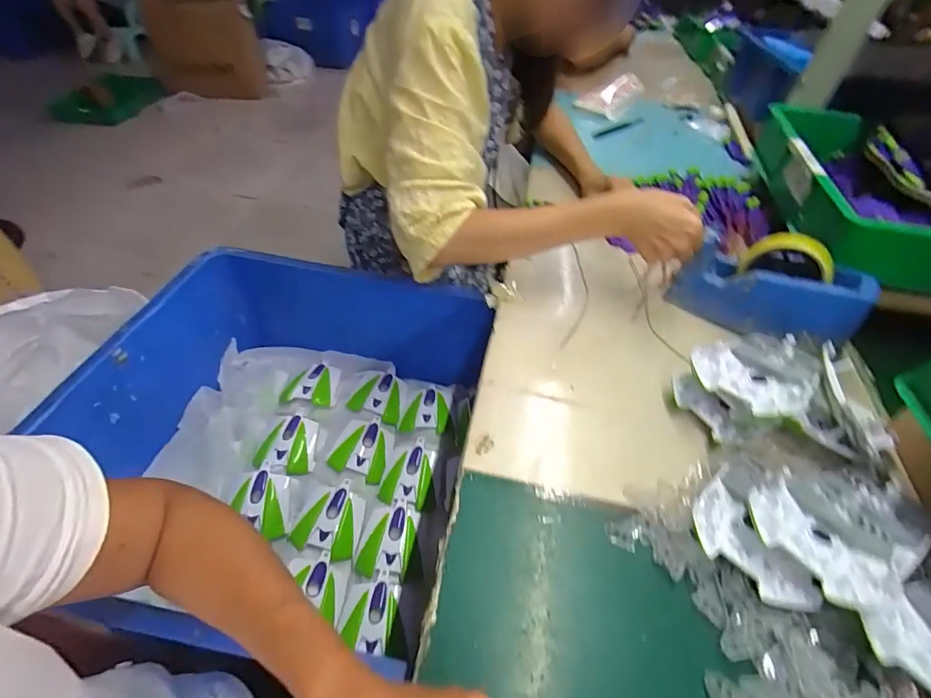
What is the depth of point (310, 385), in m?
0.757
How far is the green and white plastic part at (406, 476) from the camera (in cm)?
67.9
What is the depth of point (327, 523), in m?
0.619
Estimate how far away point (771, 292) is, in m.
0.500
